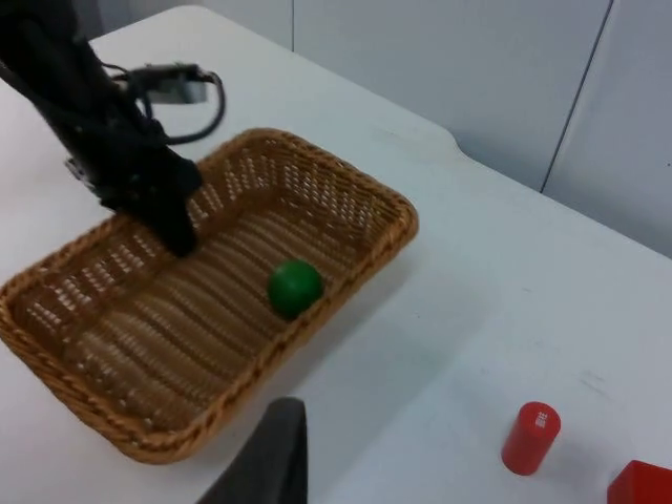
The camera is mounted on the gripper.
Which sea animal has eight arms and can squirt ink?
An octopus
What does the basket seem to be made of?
It seems to be made of woven wicker or a similar material.
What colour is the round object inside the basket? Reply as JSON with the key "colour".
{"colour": "green"}
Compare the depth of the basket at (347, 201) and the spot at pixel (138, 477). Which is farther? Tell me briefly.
Looks like the basket at (347, 201).
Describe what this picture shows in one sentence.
A black robotic gripper is over a brown woven basket holding a round green object, with a red cylinder and another red object nearby on a white surface.
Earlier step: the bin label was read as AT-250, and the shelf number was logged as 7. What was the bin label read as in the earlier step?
AT-250
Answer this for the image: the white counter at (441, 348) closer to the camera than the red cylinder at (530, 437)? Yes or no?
No
